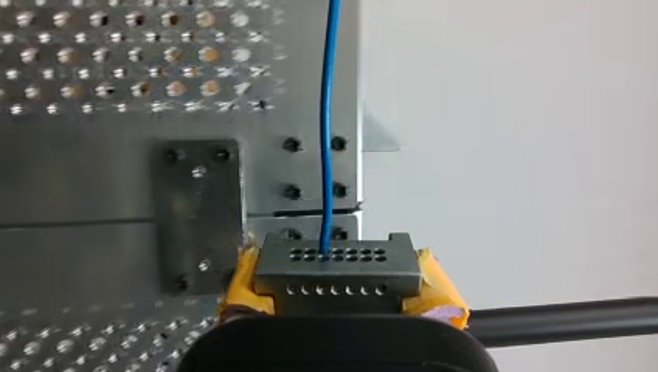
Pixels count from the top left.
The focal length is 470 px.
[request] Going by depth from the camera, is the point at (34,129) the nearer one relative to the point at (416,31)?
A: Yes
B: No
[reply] A
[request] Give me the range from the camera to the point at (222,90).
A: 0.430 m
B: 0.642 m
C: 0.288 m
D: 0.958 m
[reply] C
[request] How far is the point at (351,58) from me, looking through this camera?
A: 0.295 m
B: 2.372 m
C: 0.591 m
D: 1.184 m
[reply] A
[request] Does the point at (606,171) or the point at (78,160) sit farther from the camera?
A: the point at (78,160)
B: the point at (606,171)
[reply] B
